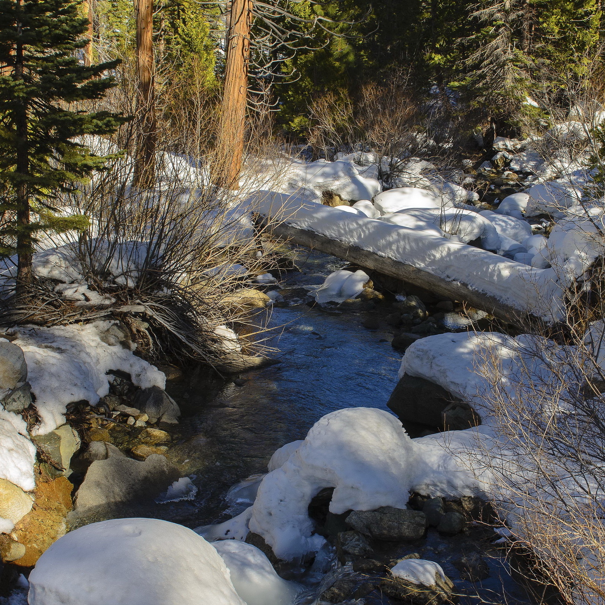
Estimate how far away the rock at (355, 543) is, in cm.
434.4
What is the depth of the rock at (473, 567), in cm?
422.5
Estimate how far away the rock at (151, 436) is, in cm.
610.2
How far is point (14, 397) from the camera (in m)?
5.297
